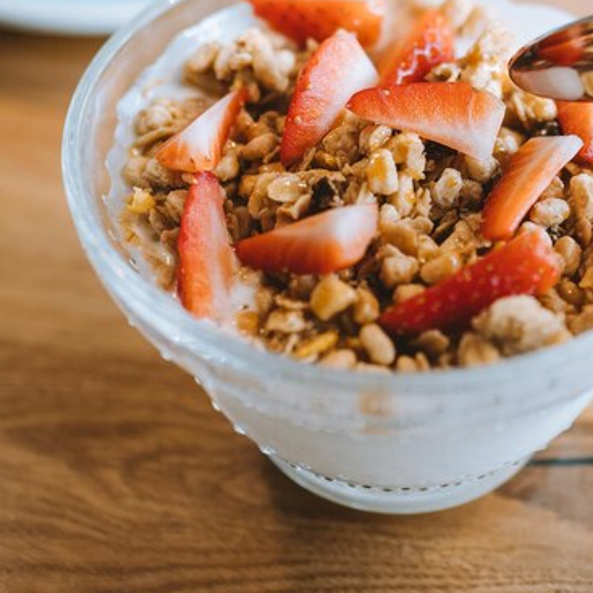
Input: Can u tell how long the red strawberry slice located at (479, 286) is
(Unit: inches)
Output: 1.3
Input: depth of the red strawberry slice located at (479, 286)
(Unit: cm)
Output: 31.8
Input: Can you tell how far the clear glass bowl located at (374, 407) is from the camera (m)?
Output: 0.304
